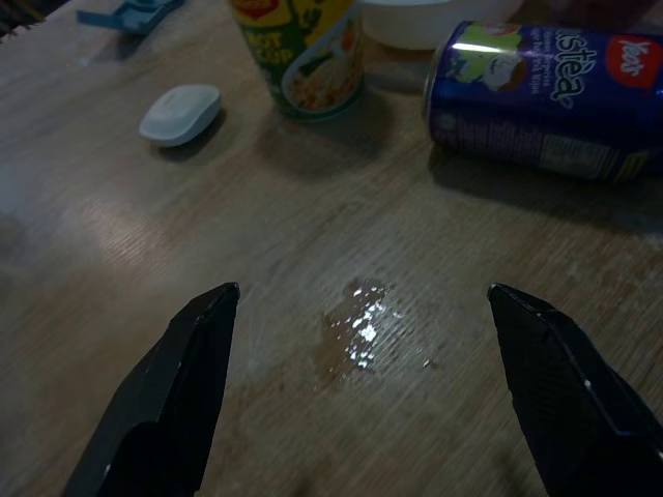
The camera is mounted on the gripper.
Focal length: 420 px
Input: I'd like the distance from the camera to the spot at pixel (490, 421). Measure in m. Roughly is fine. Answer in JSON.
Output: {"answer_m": 0.16}
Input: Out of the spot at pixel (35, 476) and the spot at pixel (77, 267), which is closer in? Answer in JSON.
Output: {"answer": "spot at pixel (35, 476)"}
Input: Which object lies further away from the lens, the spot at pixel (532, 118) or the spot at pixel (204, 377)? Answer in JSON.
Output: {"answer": "spot at pixel (532, 118)"}
